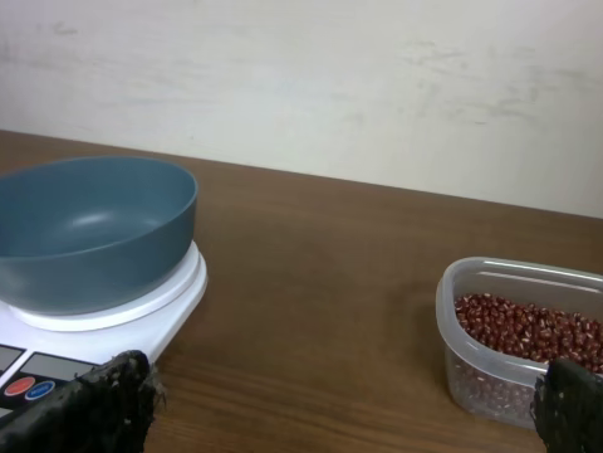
how much further forward from fingertips to the bowl at 73,227
A rough figure will do. Tell me briefly.
0.26m.

Operator question: is the bowl at 73,227 on the right of the gripper?
no

